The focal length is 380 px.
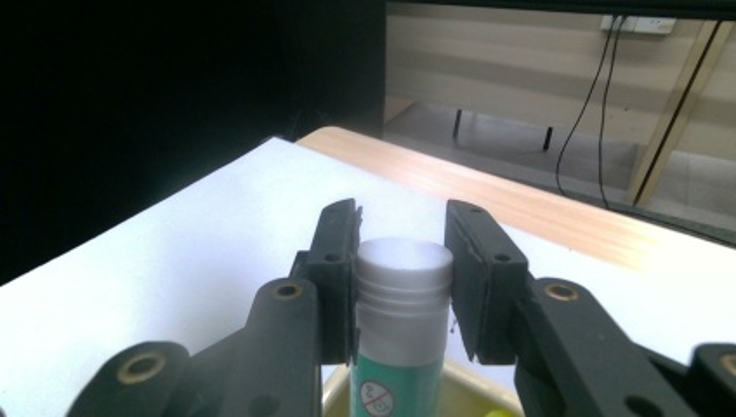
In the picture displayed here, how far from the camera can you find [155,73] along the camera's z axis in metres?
0.85

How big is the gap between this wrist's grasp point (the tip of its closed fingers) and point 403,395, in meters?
0.04

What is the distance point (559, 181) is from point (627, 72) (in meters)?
0.47

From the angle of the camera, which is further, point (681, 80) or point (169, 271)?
point (681, 80)

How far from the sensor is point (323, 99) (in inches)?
48.13

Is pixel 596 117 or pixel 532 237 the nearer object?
pixel 532 237

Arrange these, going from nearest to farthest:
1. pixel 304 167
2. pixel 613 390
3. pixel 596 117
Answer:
1. pixel 613 390
2. pixel 304 167
3. pixel 596 117

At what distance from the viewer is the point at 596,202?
1365 millimetres

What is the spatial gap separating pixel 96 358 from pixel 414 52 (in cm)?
148.9

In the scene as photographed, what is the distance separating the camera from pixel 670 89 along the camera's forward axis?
43.38 inches

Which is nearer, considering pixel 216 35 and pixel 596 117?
pixel 216 35

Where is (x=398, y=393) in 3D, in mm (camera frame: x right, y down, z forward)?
(8, 46, 93)

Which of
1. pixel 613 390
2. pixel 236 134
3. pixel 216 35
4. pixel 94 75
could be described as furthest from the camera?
pixel 236 134

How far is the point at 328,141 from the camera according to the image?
559mm

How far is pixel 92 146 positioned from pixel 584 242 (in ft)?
3.07

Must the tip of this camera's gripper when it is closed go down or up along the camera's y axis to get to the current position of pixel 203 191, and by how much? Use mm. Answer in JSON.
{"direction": "up", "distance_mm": 25}

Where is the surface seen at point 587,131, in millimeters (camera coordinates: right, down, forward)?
(756, -264, 1288)

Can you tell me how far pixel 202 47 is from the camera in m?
0.91

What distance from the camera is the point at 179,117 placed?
0.92 m

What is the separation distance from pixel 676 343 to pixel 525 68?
1241 millimetres

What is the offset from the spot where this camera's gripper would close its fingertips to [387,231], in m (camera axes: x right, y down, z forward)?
(0.011, 0.016, 0.248)

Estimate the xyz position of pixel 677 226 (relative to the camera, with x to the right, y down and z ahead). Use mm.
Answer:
(1029, 62, 1240)

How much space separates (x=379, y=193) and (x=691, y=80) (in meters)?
1.17

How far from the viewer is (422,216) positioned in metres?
0.37

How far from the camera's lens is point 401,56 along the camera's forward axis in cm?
155.5

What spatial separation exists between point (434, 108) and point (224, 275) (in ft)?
6.37

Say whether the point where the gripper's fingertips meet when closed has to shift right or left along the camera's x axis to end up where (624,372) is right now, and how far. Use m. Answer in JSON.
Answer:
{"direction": "right", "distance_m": 0.026}
